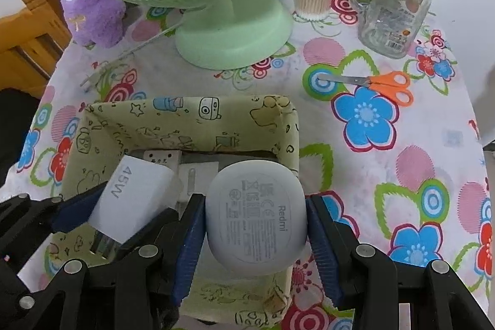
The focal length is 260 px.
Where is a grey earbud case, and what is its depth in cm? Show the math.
Position in the image: (255, 213)
Edge pixels: (206, 222), (306, 214)
Size in the image = sqrt((306 - 206)**2 + (222 - 214)**2) = 100 px
Real size ~ 4.3 cm
Distance from the camera = focal length * real size / size in the image = 260 * 4.3 / 100 = 11.2 cm
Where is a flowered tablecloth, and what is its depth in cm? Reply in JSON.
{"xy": [405, 168], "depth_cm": 25.1}
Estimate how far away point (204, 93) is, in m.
0.315
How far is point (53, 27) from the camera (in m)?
0.392
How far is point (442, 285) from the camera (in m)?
0.053
